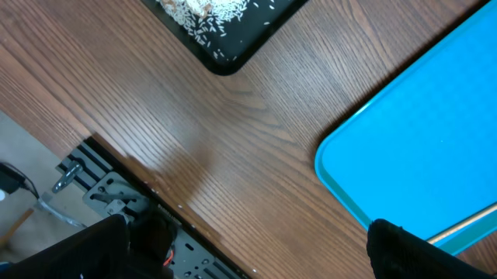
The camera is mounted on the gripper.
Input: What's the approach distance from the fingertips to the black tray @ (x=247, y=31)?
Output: ~9.9 in.
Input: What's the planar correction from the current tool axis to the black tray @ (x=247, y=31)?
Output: 0.1 in left, 2.3 in up.
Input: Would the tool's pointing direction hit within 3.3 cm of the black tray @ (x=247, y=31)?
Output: No.
